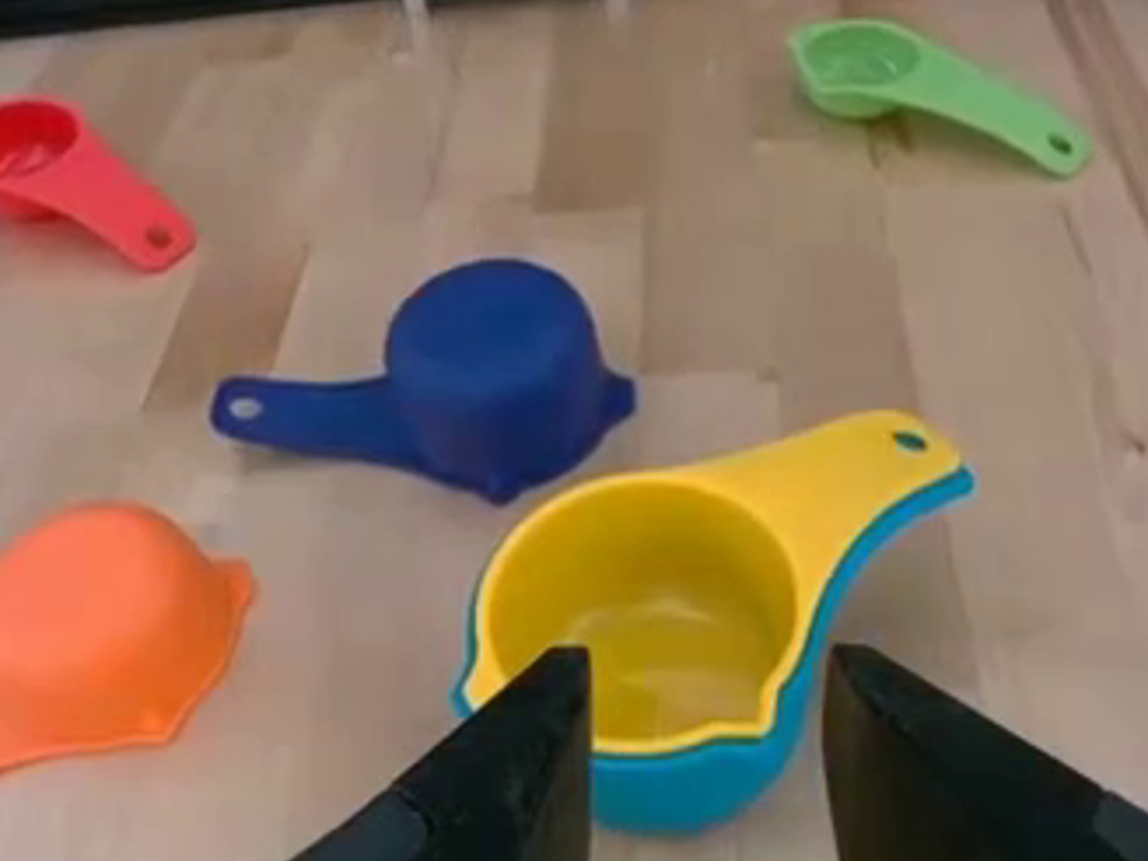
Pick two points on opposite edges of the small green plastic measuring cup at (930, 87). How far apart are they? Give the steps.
True size ≈ 12.3 cm
Endpoints: (792, 50), (1076, 127)
Size in pixels = √((1076 - 792)² + (127 - 50)²) = 294 px
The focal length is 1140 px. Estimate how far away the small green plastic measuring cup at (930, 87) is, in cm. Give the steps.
Distance from the camera = focal length · true size / size in pixels = 1140 · 12.3 / 294 = 47.7 cm
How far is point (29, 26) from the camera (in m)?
0.641
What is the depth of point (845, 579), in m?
0.274
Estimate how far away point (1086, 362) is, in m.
0.383
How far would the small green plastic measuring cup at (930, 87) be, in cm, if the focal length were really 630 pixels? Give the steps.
Distance from the camera = focal length · true size / size in pixels = 630 · 12.3 / 294 = 26.4 cm
